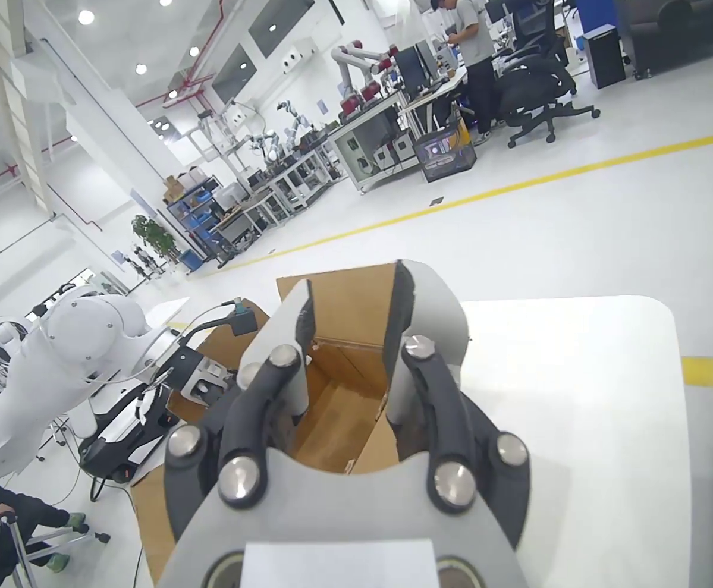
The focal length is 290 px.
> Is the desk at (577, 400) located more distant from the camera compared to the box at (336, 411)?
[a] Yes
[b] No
[b] No
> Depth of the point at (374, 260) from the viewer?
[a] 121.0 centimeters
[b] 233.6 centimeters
[b] 233.6 centimeters
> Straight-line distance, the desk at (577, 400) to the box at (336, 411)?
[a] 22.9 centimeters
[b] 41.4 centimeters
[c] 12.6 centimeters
[b] 41.4 centimeters
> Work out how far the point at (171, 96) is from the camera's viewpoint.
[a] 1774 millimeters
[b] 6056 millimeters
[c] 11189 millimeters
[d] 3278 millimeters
[b] 6056 millimeters
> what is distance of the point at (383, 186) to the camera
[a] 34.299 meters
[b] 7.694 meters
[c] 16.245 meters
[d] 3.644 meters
[d] 3.644 meters
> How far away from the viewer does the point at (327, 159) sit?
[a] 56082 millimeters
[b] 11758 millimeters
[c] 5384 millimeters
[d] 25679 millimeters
[c] 5384 millimeters
